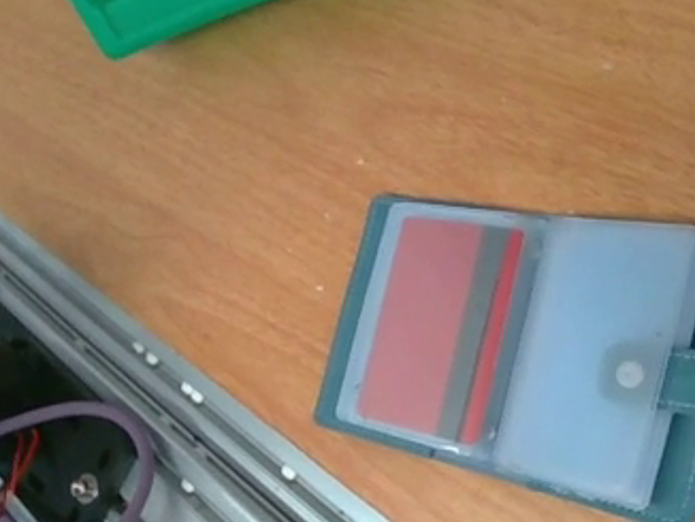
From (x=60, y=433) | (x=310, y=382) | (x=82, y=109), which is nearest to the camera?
(x=310, y=382)

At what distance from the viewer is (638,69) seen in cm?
32.7

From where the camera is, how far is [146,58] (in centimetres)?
49.2

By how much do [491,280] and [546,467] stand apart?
75 mm

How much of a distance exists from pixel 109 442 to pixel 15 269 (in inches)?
6.11

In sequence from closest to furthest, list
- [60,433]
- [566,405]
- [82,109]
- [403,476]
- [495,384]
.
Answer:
1. [566,405]
2. [495,384]
3. [403,476]
4. [60,433]
5. [82,109]

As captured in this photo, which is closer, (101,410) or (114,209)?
(101,410)

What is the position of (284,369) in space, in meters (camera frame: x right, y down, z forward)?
(-0.029, 0.050, 0.381)

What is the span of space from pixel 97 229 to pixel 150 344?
85 millimetres

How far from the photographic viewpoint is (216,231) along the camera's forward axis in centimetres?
42.6

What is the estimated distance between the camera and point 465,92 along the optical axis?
36.7 cm

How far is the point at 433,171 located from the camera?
36.5 cm

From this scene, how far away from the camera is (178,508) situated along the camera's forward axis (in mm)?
392

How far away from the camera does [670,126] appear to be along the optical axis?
0.31m

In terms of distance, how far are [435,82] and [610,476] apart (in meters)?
0.19

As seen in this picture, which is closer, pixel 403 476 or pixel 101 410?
pixel 403 476

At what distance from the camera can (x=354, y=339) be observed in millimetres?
352

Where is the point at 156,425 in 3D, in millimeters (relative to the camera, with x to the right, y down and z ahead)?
(-95, 82, 414)

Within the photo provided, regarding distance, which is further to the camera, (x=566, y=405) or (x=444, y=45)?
(x=444, y=45)

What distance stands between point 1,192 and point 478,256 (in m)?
0.34

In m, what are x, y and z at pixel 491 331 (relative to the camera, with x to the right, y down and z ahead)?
(0.055, 0.027, 0.319)

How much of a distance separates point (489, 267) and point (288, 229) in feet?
0.37

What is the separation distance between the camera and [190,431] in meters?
0.41
